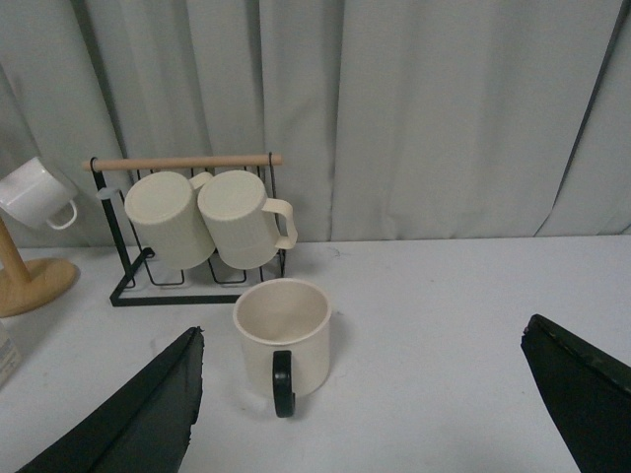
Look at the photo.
Which is nearer to the camera, would you say: pixel (576,256) or pixel (301,290)? Pixel (301,290) is closer.
Pixel (516,148) or pixel (457,452): which one is nearer the camera? Looks like pixel (457,452).
Compute the norm of the vector from pixel (576,256) to pixel (214,431). They're about 55.4 centimeters apart.
